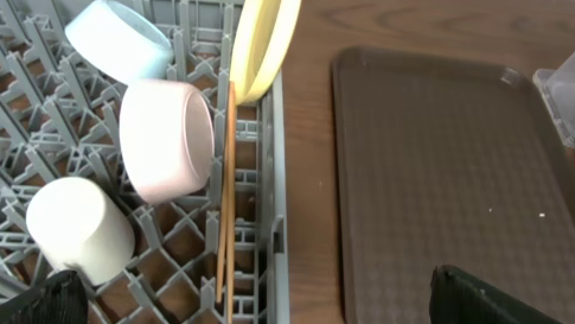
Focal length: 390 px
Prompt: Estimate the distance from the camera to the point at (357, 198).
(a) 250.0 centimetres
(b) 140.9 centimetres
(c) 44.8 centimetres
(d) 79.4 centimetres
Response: c

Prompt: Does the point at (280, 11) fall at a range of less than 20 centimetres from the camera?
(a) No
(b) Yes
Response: a

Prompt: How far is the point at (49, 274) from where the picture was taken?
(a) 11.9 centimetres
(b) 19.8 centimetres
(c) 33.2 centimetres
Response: c

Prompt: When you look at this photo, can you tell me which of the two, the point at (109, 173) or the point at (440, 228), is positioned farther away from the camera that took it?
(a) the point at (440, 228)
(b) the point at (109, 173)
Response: a

